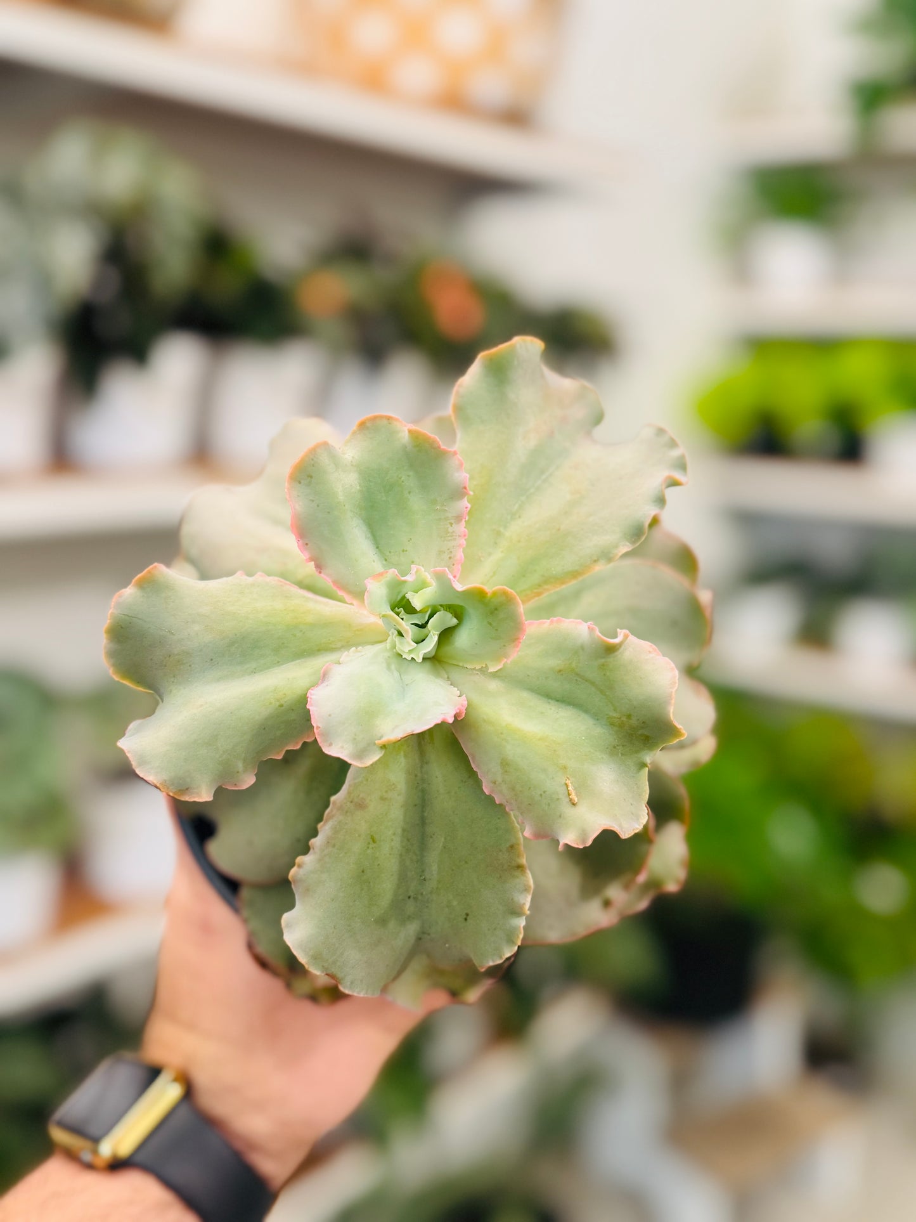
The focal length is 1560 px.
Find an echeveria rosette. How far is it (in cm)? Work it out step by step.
Position in the image: (430, 682)
Opposite edges: (313, 990), (557, 379)
Apparent size = sqrt((557 - 313)^2 + (990 - 379)^2) = 658 px
True size ≈ 21.9 cm
Distance = focal length * true size / apparent size = 1560 * 21.9 / 658 = 51.9 cm
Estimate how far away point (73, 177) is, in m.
1.154
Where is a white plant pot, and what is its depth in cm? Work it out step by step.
Position in the image: (143, 409)
Opposite edges: (80, 466), (209, 349)
Apparent size = sqrt((209 - 80)^2 + (466 - 349)^2) = 174 px
True size ≈ 14.6 cm
Distance = focal length * true size / apparent size = 1560 * 14.6 / 174 = 130.9 cm
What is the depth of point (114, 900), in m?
1.348
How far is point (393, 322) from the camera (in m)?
1.470
